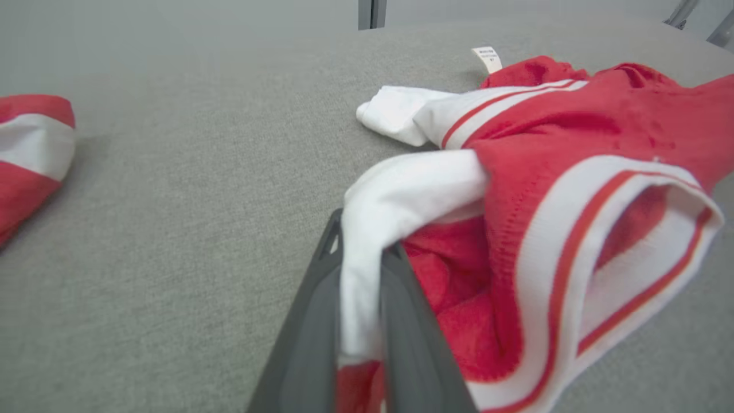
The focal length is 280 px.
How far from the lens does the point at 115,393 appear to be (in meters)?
0.111

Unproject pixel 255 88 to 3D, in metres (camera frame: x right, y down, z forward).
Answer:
(-0.098, -0.096, 0.244)

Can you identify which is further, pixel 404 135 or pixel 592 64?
pixel 592 64

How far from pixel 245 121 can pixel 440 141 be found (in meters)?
0.146

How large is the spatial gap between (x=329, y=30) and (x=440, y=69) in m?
0.420

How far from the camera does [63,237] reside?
0.150 metres

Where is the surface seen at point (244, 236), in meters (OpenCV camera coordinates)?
(-0.067, 0.021, 0.153)

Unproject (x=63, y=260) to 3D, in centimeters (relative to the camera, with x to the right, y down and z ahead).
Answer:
(-16.3, 3.3, 14.3)

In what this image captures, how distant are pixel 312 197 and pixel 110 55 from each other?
1.991 ft

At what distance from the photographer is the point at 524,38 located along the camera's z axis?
327 mm

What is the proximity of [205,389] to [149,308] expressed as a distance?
0.048m

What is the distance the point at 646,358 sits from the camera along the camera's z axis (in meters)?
0.125

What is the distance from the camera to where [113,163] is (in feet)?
0.606

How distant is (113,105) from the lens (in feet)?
0.766

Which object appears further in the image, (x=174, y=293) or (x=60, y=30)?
(x=60, y=30)

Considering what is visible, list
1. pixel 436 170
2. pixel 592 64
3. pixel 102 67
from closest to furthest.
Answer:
pixel 436 170 → pixel 592 64 → pixel 102 67

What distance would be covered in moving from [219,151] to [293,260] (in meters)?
0.101

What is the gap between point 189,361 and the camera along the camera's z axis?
0.119m

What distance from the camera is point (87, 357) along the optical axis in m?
0.117

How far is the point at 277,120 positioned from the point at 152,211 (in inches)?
4.03

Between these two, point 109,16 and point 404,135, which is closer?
point 404,135

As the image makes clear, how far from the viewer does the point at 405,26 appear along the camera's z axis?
1.154 ft

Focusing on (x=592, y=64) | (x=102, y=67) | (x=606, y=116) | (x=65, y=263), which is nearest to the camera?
(x=606, y=116)
